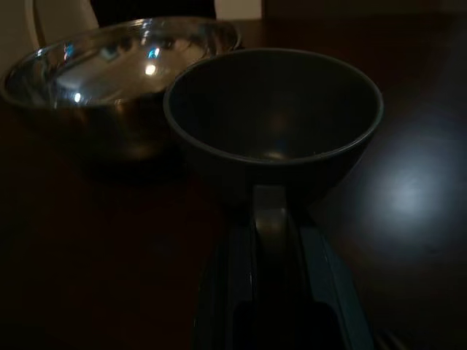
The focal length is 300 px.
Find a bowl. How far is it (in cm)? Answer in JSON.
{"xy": [273, 109], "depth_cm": 18.2}
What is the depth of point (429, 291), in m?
0.146
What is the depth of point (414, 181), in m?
0.202
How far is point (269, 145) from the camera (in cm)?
18.9
